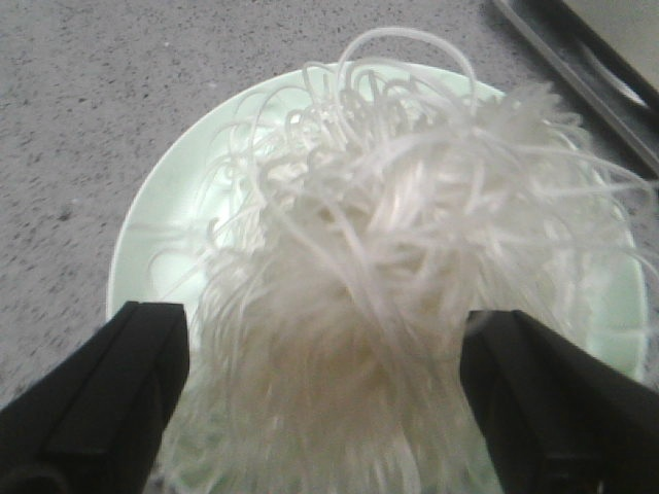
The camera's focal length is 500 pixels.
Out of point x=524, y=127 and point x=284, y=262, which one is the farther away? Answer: Point x=524, y=127
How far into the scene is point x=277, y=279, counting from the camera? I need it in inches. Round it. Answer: 5 inches
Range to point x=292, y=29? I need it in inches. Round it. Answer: 11 inches
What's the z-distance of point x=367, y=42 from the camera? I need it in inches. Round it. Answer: 10 inches
